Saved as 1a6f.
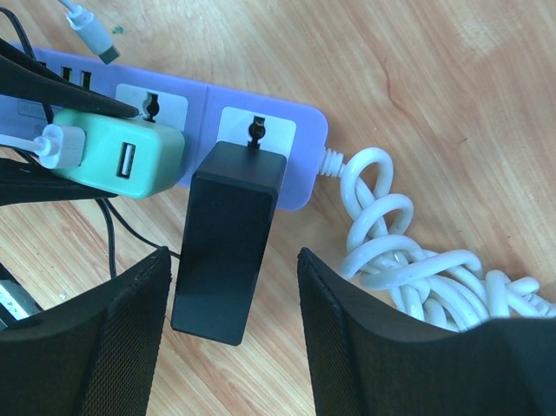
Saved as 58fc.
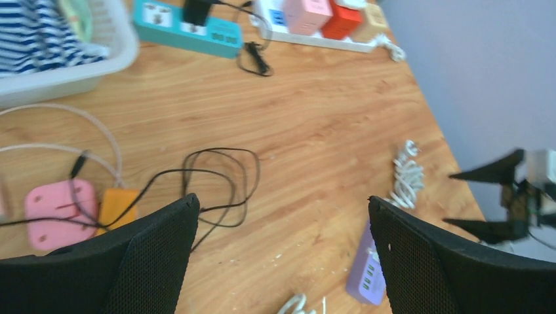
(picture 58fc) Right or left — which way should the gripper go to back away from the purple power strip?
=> left
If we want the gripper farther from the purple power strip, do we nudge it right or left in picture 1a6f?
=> right
